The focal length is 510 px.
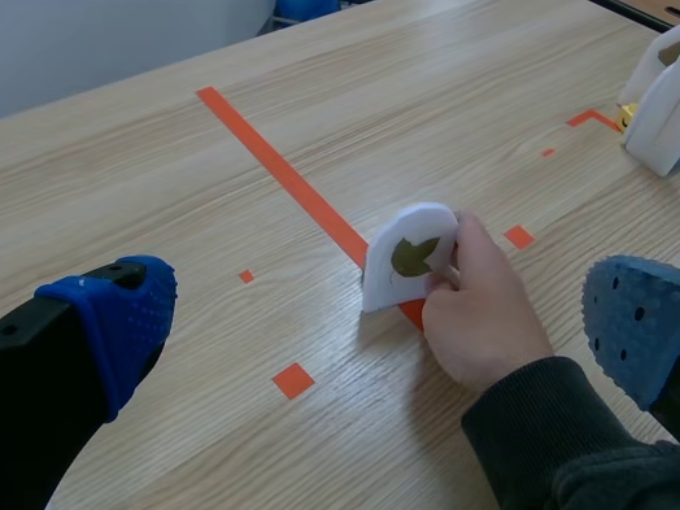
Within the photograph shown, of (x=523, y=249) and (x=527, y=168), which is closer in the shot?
(x=523, y=249)

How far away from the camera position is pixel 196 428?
303 millimetres

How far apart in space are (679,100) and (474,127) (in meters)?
0.172

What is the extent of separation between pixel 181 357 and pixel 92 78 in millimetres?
1237

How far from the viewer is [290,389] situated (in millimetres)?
321

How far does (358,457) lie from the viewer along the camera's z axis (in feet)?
0.971

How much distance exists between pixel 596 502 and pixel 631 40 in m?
0.635

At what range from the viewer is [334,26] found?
2.057 ft

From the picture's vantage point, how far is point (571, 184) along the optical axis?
45.7 centimetres

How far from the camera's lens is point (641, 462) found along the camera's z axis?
0.641ft

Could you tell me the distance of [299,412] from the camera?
312 mm

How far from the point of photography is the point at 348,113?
512mm

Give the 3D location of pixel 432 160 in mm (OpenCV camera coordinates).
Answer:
(85, -87, 470)

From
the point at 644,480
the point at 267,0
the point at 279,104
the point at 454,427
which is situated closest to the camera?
the point at 644,480

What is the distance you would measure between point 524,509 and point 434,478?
3.06 inches

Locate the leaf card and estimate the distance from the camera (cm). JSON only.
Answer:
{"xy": [408, 252], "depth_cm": 32.6}

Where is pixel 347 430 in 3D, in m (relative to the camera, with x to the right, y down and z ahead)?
(0.004, 0.106, 0.306)

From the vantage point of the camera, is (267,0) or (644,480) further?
(267,0)
